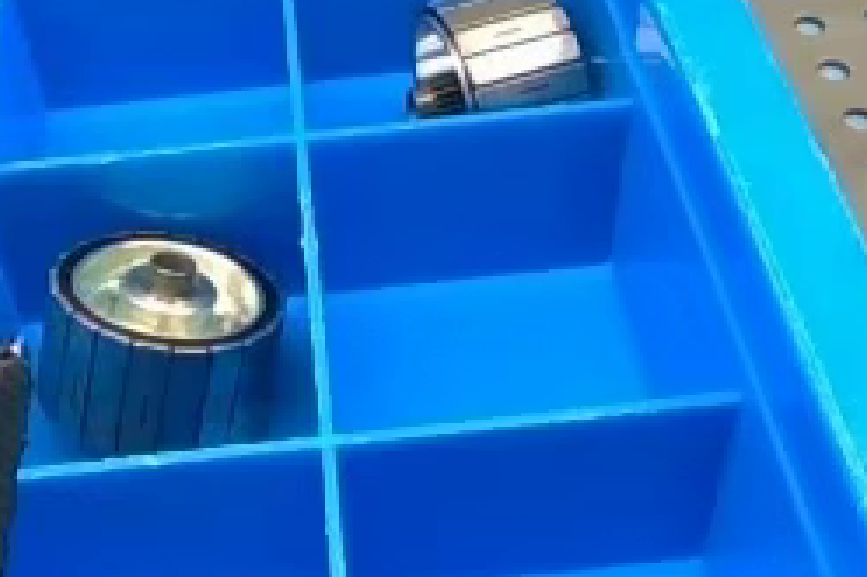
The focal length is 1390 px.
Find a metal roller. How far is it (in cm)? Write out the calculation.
Location: (159, 354)
Edges: (43, 344), (274, 344)
Size in the image = 274 - 43 = 231 px
Actual size: about 3.4 cm
Distance from the camera = focal length * actual size / size in the image = 1390 * 3.4 / 231 = 20.5 cm
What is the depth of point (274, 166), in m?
0.22
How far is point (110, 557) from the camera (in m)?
0.19
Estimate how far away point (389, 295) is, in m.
0.24
